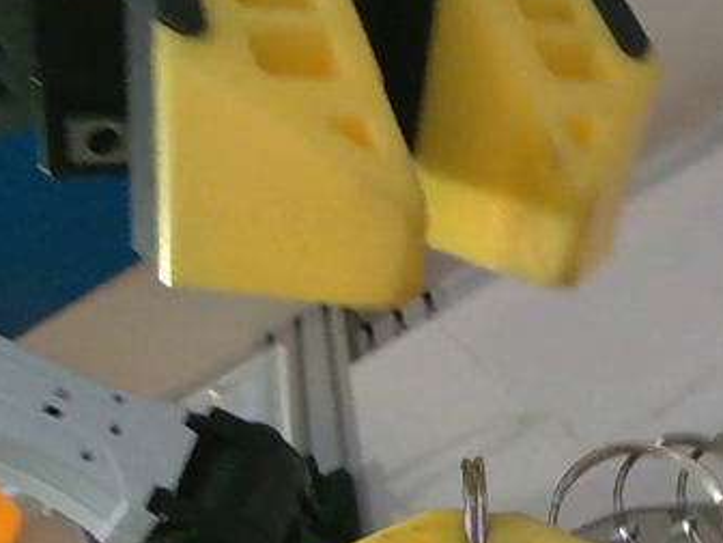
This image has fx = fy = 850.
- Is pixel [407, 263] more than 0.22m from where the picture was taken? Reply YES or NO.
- NO
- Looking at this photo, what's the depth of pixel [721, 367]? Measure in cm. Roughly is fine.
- roughly 48cm
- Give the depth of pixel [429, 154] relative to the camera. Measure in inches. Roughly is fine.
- roughly 6in
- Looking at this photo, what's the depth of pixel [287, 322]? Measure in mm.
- roughly 789mm
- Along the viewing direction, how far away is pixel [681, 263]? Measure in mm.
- roughly 562mm
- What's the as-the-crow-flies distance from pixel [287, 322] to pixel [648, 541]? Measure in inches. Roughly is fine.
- roughly 17in
